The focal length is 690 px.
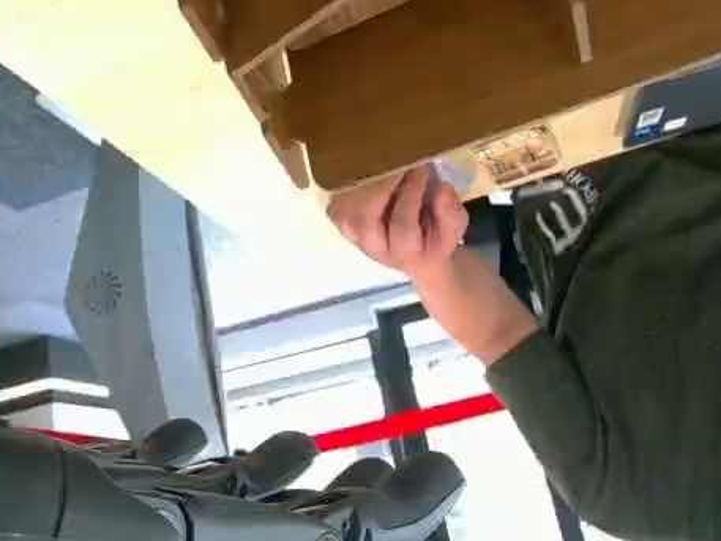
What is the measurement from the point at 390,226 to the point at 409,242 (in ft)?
0.06

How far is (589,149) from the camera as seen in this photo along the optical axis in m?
0.59

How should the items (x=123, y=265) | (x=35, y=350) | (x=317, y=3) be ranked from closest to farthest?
(x=317, y=3) < (x=123, y=265) < (x=35, y=350)

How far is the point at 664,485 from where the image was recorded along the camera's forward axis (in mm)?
755

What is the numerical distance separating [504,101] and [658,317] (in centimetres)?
62.3

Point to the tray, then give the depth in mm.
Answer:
(431, 55), 248 mm

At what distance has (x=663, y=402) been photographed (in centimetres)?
76.3

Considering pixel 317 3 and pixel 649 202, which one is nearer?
pixel 317 3

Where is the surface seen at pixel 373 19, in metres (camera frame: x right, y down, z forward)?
(0.004, -0.093, 0.260)

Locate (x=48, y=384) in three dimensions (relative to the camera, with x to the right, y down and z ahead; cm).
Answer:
(-147.0, 53.3, 303.8)

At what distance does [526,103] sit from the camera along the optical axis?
0.763 feet

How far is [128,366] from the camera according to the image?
1273 mm

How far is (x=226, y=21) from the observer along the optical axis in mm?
219

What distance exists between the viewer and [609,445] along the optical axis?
0.78 meters

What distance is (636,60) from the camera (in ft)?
0.73

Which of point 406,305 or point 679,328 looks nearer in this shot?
point 679,328

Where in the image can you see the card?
[521,155]

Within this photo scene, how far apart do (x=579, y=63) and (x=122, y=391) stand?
3.952ft

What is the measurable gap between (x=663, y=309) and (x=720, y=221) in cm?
11.3
